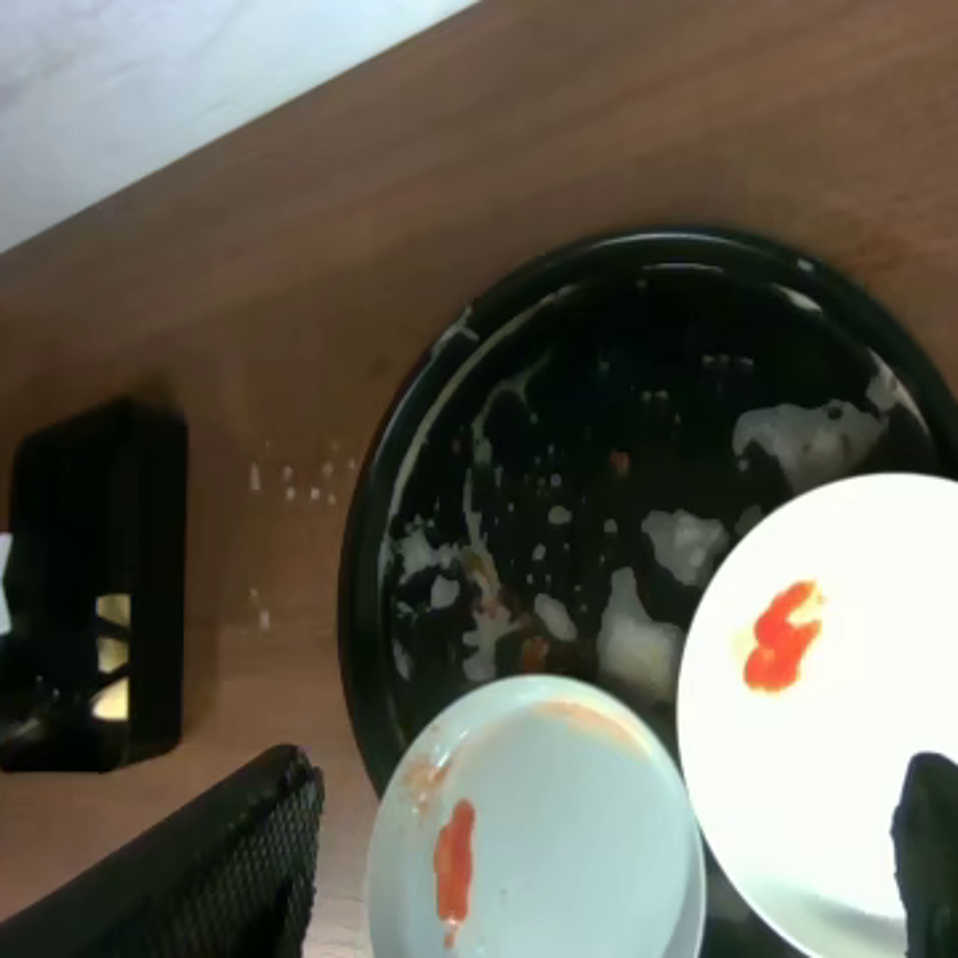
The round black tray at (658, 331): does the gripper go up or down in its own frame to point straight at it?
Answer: down
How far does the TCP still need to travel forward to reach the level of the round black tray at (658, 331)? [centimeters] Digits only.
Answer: 36.3
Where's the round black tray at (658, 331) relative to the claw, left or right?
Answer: right
